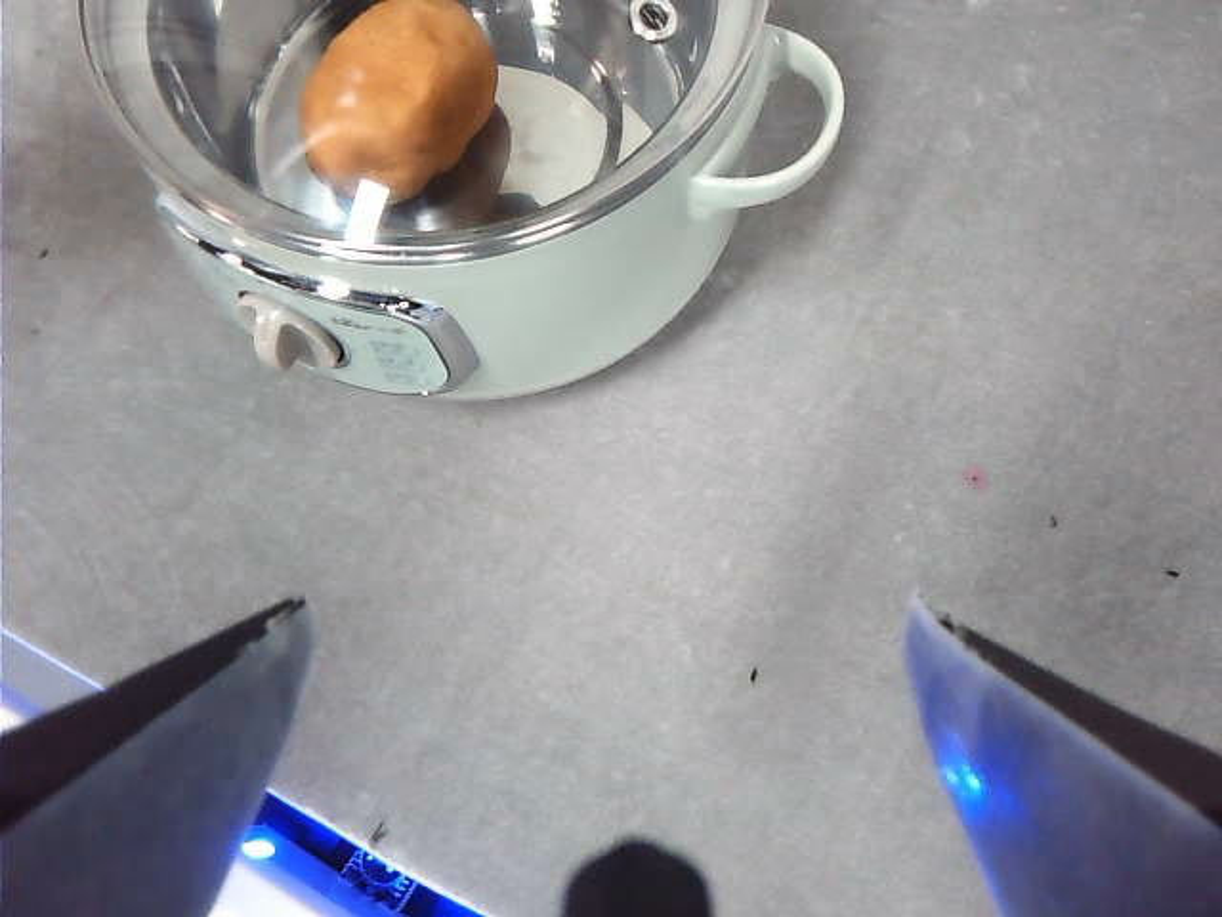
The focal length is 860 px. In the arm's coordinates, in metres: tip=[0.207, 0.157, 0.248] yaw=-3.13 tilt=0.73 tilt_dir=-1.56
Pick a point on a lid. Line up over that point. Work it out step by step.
Lid: pixel (608, 85)
Going straight down, the gripper lands at: (619, 720)
Offset right in the image ≈ -0.010 m
Offset up in the image ≈ 0.289 m
Image right, in the arm's axes = (cos(yaw), sin(yaw)) = (cos(-3.13), sin(-3.13)) = (-1.000, -0.012)
Image up, in the arm's axes = (-sin(yaw), cos(yaw)) = (0.012, -1.000)
Move = offset right × image right + offset up × image up = -0.010 × (-1.000, -0.012) + 0.289 × (0.012, -1.000) = (0.013, -0.289) m
Target = tip + move = (0.207, 0.157) + (0.013, -0.289) = (0.220, -0.132) m
Distance to move = √(0.013² + (-0.289)²) = 0.289 m
Lined up already (within 0.02 m)? 0.289 ≥ 0.02, so no
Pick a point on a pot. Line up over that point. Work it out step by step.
Pot: pixel (579, 220)
Going straight down, the gripper lands at: (619, 720)
Offset right in the image ≈ -0.015 m
Offset up in the image ≈ 0.143 m
Image right, in the arm's axes = (cos(yaw), sin(yaw)) = (cos(-3.13), sin(-3.13)) = (-1.000, -0.012)
Image up, in the arm's axes = (-sin(yaw), cos(yaw)) = (0.012, -1.000)
Move = offset right × image right + offset up × image up = -0.015 × (-1.000, -0.012) + 0.143 × (0.012, -1.000) = (0.017, -0.143) m
Target = tip + move = (0.207, 0.157) + (0.017, -0.143) = (0.224, 0.014) m
Distance to move = √(0.017² + (-0.143)²) = 0.144 m
Lined up already (within 0.02 m)? 0.144 ≥ 0.02, so no
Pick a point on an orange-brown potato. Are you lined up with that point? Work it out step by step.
Orange-brown potato: pixel (401, 90)
Going straight down, the gripper lands at: (619, 720)
Offset right in the image ≈ -0.084 m
Offset up in the image ≈ 0.216 m
Image right, in the arm's axes = (cos(yaw), sin(yaw)) = (cos(-3.13), sin(-3.13)) = (-1.000, -0.012)
Image up, in the arm's axes = (-sin(yaw), cos(yaw)) = (0.012, -1.000)
Move = offset right × image right + offset up × image up = -0.084 × (-1.000, -0.012) + 0.216 × (0.012, -1.000) = (0.087, -0.215) m
Target = tip + move = (0.207, 0.157) + (0.087, -0.215) = (0.294, -0.058) m
Distance to move = √(0.087² + (-0.215)²) = 0.232 m
Lined up (within 0.02 m)? 0.232 ≥ 0.02, so no
